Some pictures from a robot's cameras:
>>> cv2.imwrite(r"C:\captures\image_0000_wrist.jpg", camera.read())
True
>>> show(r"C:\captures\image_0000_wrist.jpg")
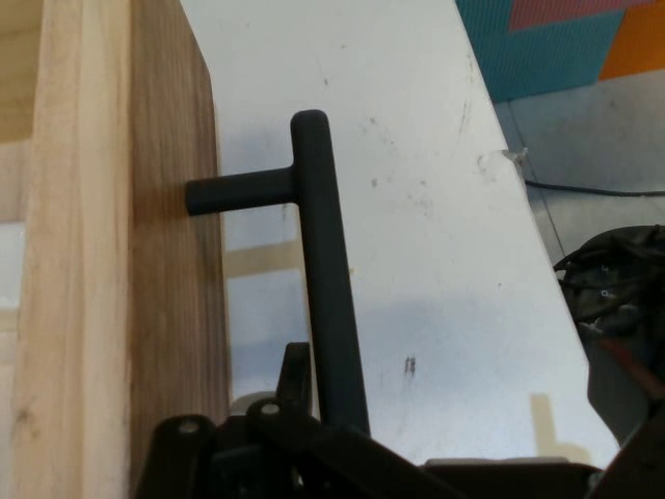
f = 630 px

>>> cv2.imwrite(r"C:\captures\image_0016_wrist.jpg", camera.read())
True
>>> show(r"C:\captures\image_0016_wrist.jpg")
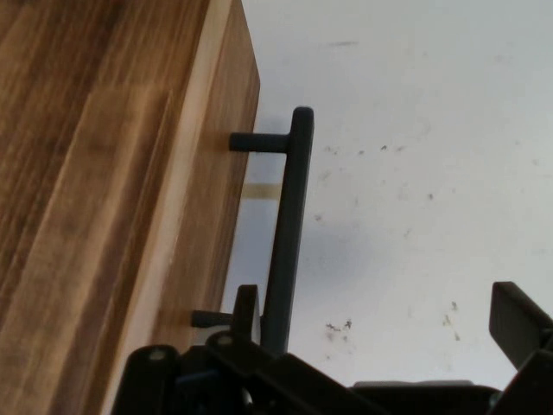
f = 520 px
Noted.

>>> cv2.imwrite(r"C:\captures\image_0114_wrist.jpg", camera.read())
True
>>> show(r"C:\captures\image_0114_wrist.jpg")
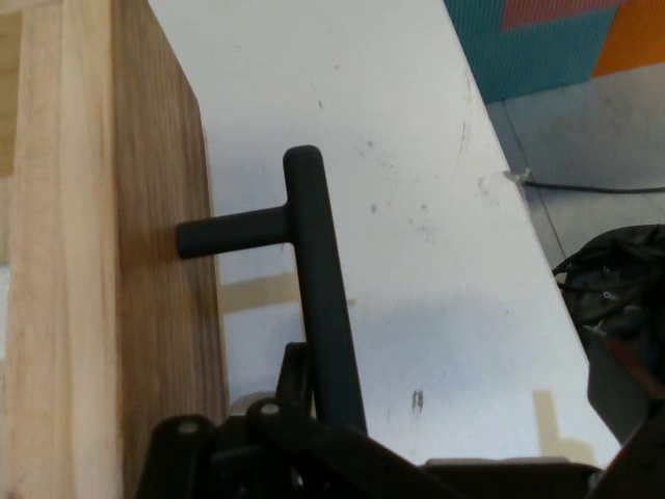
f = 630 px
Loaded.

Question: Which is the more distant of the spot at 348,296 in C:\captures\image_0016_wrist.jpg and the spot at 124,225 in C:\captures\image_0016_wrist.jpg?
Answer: spot at 348,296 in C:\captures\image_0016_wrist.jpg

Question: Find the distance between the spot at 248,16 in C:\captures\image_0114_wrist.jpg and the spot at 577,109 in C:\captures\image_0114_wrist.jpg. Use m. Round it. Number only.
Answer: 0.72

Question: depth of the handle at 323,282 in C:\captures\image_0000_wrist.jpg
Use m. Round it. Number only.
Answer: 0.19

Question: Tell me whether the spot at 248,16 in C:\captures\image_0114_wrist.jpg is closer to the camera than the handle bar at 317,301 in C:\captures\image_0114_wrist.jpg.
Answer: No

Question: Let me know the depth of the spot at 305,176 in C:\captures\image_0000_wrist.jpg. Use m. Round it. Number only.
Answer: 0.21

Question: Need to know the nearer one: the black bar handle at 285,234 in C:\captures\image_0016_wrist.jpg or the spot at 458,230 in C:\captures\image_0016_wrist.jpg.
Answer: black bar handle at 285,234 in C:\captures\image_0016_wrist.jpg

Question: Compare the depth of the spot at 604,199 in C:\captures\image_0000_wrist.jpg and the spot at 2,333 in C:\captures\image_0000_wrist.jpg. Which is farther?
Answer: spot at 604,199 in C:\captures\image_0000_wrist.jpg

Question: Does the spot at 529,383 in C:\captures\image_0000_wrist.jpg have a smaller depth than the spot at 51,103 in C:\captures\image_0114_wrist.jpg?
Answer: No

